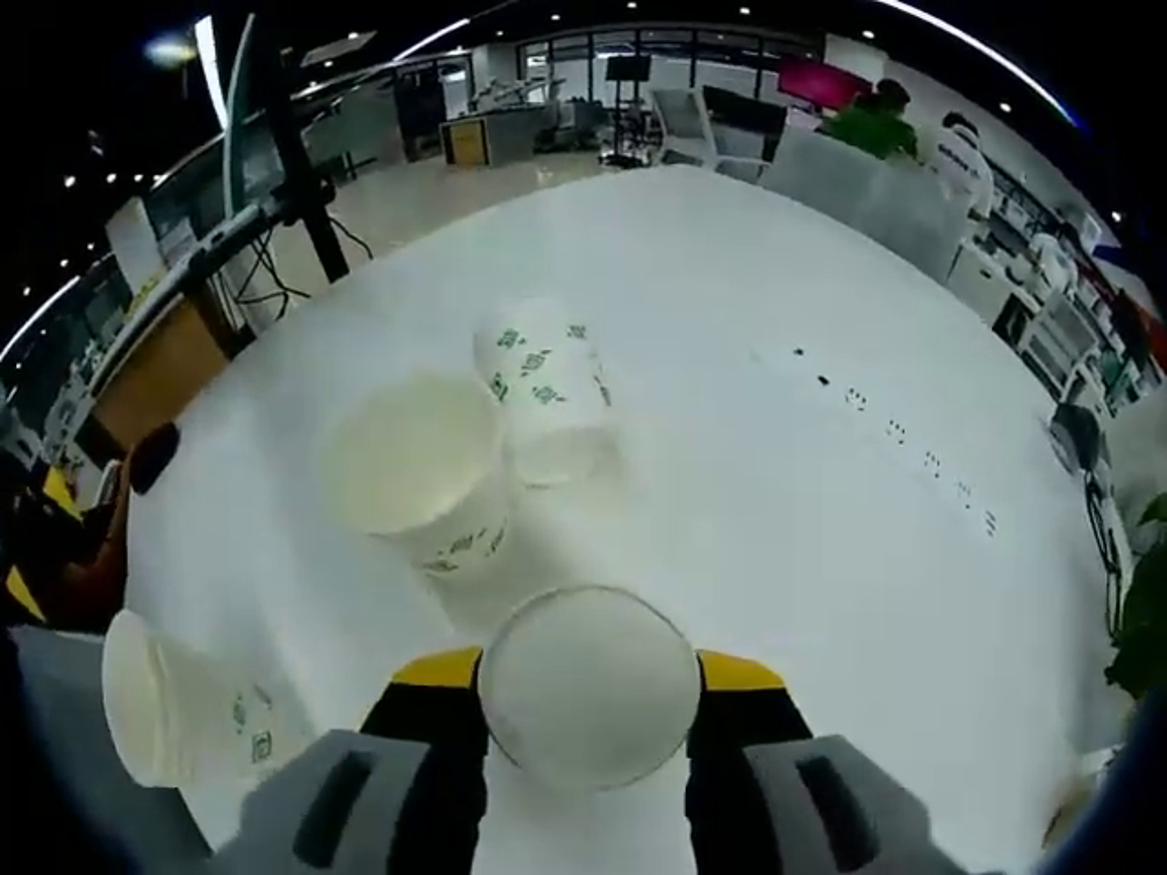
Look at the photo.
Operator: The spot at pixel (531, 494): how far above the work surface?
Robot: 0.0 centimeters
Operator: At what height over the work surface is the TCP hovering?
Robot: 4.7 centimeters
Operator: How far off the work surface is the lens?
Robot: 18.4 centimeters
